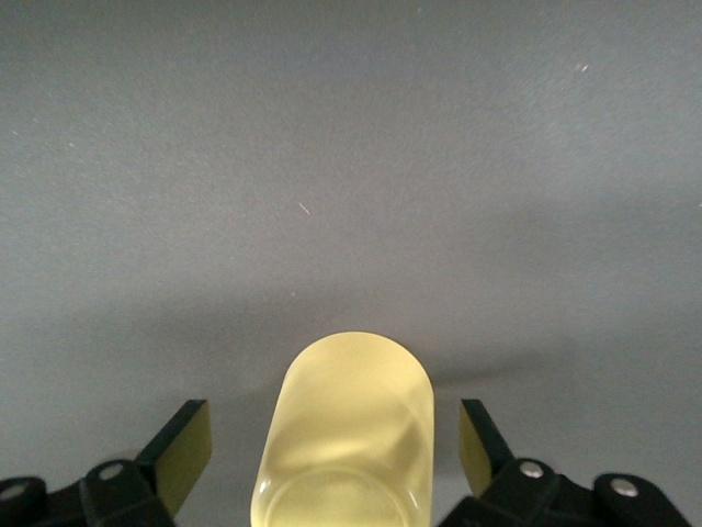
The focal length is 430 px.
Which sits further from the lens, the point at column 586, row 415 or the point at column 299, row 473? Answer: The point at column 586, row 415, by depth.
